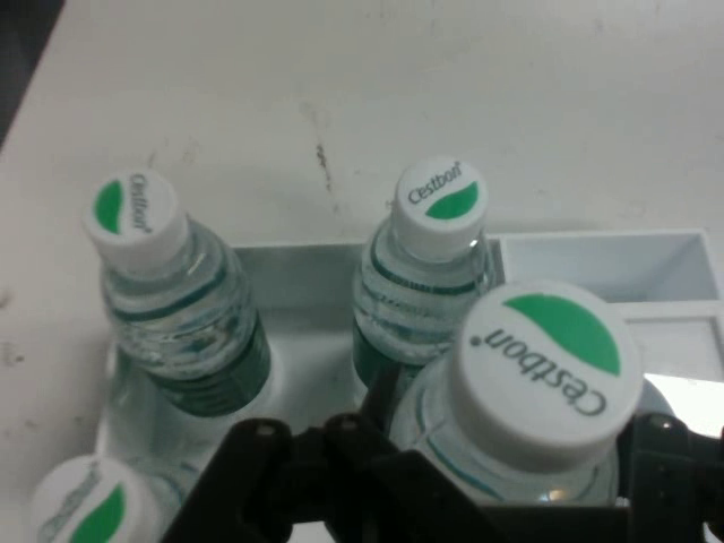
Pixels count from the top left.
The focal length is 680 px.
Input: Tell me the distance from the viewpoint to the green leaf seen at (569, 322).
Output: Approx. 0.134 m
Input: How long is the green leaf seen at (569, 322) at its longest point?
Output: Approx. 0.021 m
